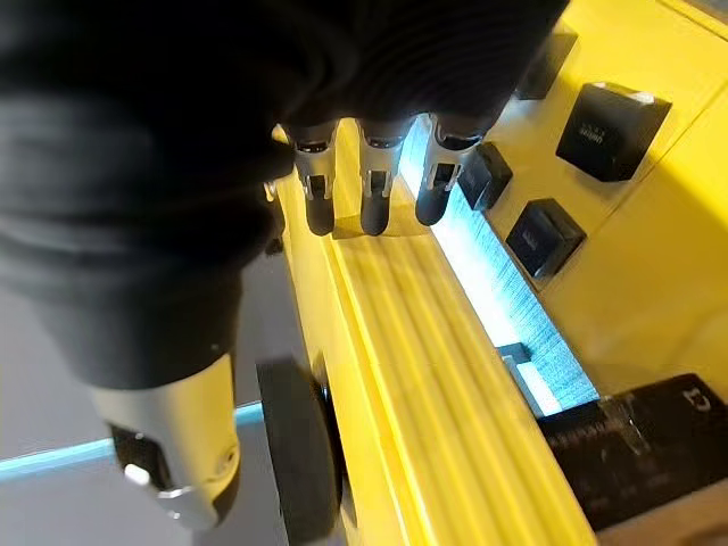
distance from camera to the spot at [666, 164]? A rough figure will do. Answer in a sentence. The photo places the spot at [666, 164] at a depth of 43 centimeters.
distance from camera to the spot at [329, 373]? A rough figure will do. Answer in a sentence. The photo places the spot at [329, 373] at a depth of 21 centimeters.
distance from camera to the spot at [560, 229]? A rough figure will do. Answer in a sentence. The photo places the spot at [560, 229] at a depth of 58 centimeters.
